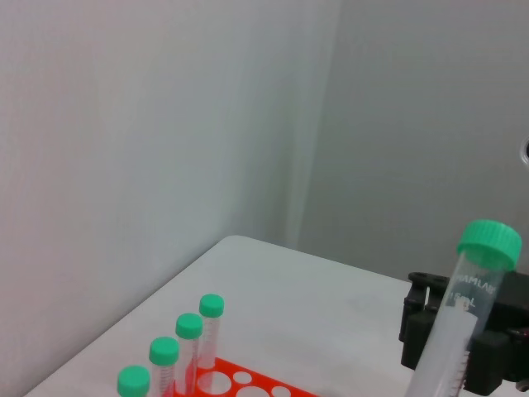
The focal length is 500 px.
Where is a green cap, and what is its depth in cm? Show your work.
Position in the image: (133, 378)
Endpoints: (117, 381), (149, 381)
Apparent size = 149 - 117 = 32 px
True size ≈ 2.3 cm
Depth = focal length × true size / apparent size = 500 × 2.3 / 32 = 35.9 cm
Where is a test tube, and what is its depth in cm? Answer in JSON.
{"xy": [190, 322], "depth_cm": 46.8}
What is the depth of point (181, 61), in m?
0.601
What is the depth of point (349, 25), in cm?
109.5
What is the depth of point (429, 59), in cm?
105.8
